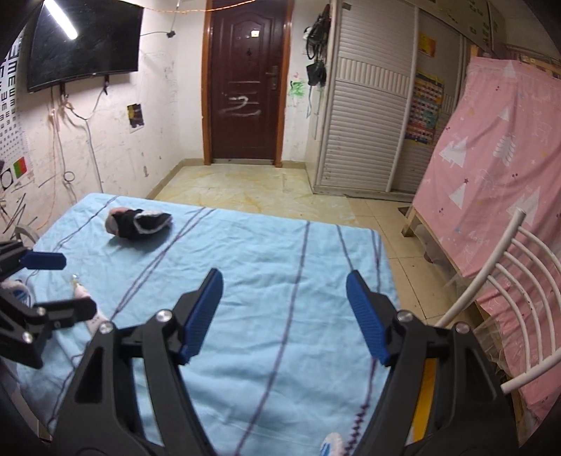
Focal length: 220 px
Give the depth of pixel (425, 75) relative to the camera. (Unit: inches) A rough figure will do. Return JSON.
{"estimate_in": 51}
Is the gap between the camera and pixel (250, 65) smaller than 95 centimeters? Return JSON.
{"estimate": false}
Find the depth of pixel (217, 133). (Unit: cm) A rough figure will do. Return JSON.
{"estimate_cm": 223}
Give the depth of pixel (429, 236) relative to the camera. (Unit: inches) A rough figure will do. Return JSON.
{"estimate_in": 54}
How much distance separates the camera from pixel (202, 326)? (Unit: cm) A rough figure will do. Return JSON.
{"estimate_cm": 8}
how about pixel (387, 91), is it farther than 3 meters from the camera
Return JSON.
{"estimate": false}
